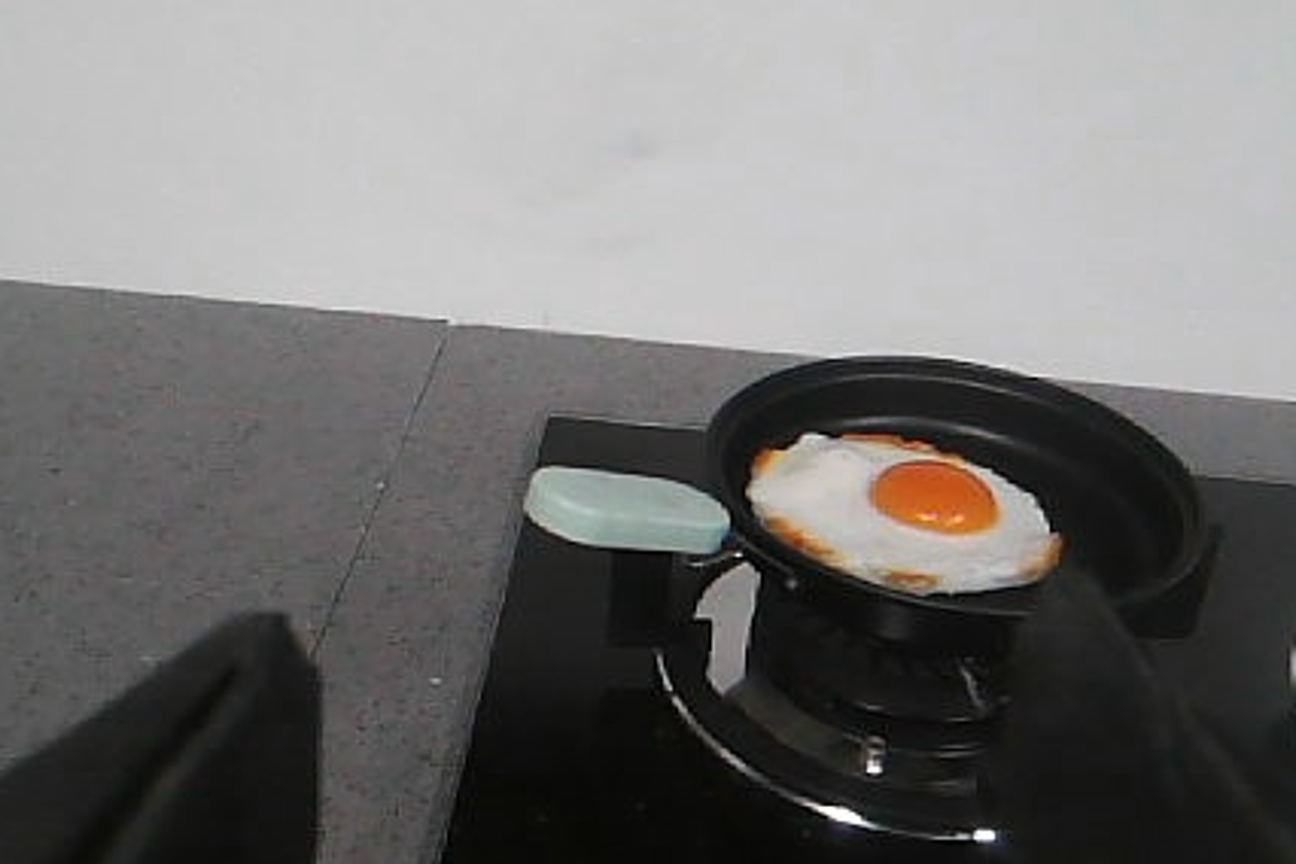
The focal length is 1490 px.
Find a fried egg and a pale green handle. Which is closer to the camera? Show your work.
Fried egg: at (889, 509), depth ≈ 49.5 cm
Pale green handle: at (597, 509), depth ≈ 40.3 cm
Depths: 40.3 < 49.5
Answer: pale green handle
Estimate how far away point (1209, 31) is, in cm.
70.3
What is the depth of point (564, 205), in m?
0.75
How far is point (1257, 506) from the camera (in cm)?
67.3
